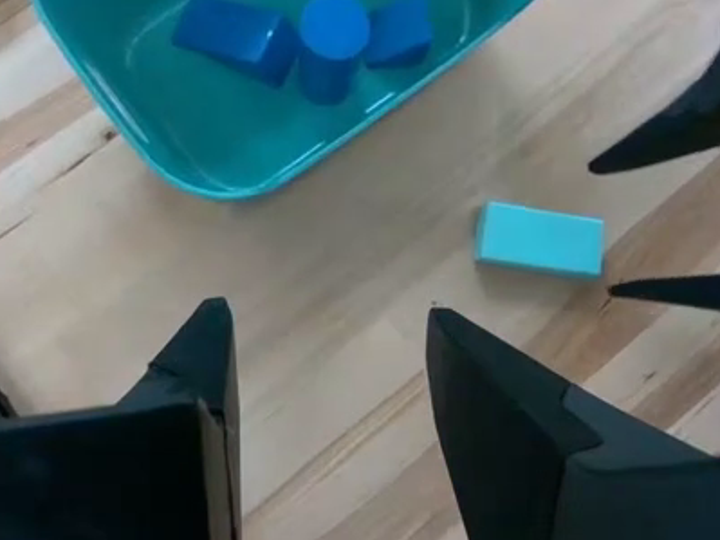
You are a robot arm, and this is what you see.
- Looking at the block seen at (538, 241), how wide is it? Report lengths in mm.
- Roughly 30 millimetres.
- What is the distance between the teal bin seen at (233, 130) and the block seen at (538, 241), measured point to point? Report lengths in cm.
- Roughly 16.6 centimetres.
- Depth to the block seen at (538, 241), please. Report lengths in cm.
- Roughly 29.2 centimetres.
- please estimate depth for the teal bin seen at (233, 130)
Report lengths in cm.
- Roughly 30.6 centimetres.
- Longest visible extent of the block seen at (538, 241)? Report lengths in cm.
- Roughly 6.5 centimetres.
